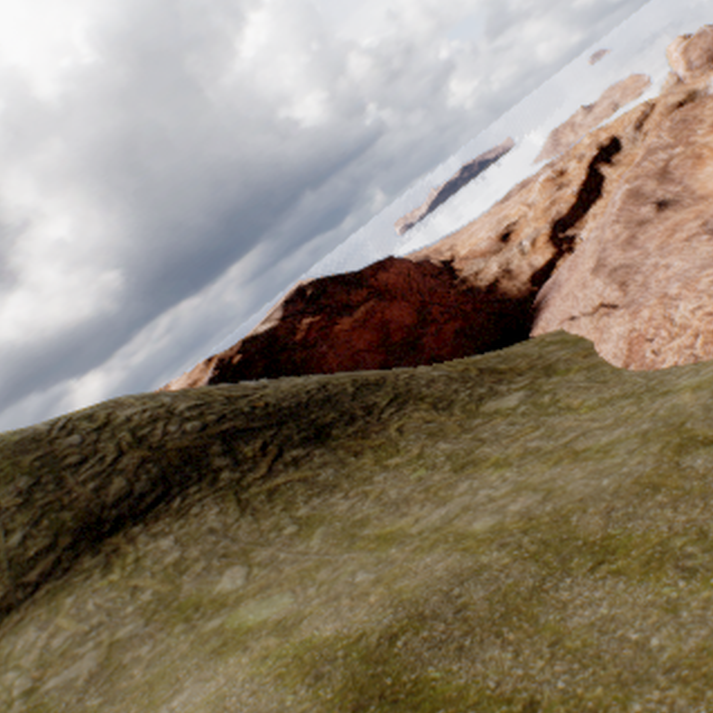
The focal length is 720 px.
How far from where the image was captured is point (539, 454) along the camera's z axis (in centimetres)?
1502

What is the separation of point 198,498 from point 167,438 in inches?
132

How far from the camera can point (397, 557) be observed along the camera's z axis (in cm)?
1251

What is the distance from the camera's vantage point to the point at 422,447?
757 inches

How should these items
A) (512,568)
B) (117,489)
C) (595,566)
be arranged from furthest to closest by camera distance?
1. (117,489)
2. (512,568)
3. (595,566)

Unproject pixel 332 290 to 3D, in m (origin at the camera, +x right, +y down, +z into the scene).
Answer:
(-1.19, -3.75, 39.09)

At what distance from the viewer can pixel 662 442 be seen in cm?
1172

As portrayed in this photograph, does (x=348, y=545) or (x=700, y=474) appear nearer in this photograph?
(x=700, y=474)

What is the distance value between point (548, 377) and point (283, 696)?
14.7 meters

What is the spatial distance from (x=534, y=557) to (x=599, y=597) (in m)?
1.55

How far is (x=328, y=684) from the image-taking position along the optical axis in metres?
8.67

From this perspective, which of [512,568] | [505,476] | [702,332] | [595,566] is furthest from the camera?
[702,332]

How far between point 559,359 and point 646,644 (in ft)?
54.9

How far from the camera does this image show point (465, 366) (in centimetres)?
2511

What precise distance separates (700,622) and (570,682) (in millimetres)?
1382

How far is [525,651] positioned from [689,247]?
1801 centimetres

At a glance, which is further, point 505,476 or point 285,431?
point 285,431

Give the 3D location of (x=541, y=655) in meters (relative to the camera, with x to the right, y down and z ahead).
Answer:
(1.97, 3.09, 7.80)

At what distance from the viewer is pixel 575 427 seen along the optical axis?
1599 cm

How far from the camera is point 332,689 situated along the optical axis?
335 inches

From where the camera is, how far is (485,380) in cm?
2302

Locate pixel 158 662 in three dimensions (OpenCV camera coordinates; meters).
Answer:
(-3.40, 5.25, 13.53)

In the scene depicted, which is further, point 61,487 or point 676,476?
point 61,487
